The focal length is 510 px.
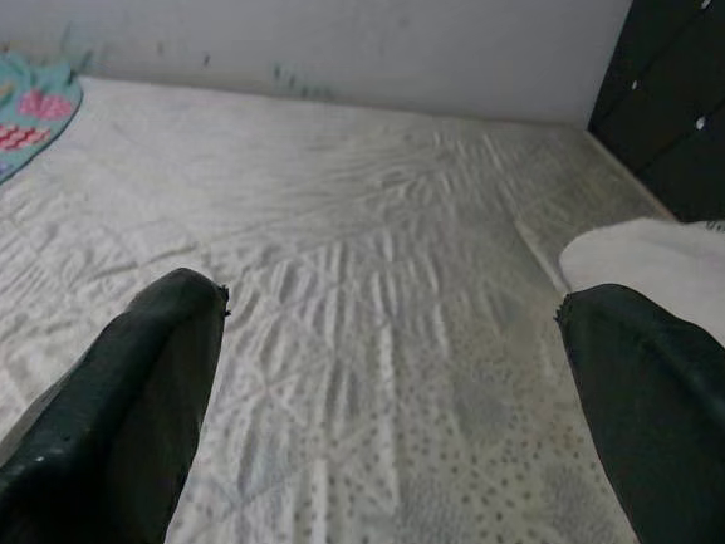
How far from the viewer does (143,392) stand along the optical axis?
0.064 meters

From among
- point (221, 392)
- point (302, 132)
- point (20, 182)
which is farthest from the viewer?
point (302, 132)

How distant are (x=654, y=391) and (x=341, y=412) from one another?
0.476 m

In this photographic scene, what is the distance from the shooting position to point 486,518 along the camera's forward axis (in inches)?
17.85

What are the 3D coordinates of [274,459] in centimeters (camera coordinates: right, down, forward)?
(-8.3, 17.7, 47.6)

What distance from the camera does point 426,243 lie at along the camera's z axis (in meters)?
0.823

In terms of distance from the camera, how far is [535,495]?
1.569 feet

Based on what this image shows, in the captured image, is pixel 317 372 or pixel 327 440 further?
pixel 317 372

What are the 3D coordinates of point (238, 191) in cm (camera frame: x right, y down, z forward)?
(-22.0, -14.2, 89.5)

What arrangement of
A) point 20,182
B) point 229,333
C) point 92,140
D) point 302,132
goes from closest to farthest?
point 229,333
point 20,182
point 92,140
point 302,132

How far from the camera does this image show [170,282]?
3.40 inches

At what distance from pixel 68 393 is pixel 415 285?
0.677 m

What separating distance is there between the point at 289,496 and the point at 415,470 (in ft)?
0.397

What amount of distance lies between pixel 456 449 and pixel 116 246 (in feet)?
1.782

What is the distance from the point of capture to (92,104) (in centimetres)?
115.3

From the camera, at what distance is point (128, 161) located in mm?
951

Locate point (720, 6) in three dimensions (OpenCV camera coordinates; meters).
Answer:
(0.641, -0.475, 0.929)

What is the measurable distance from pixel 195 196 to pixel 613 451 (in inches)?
33.93

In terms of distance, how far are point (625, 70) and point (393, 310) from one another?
942 mm

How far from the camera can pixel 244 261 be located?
72.6 centimetres

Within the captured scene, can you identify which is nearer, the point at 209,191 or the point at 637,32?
the point at 209,191

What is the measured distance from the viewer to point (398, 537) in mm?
430

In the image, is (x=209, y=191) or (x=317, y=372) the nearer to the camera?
(x=317, y=372)
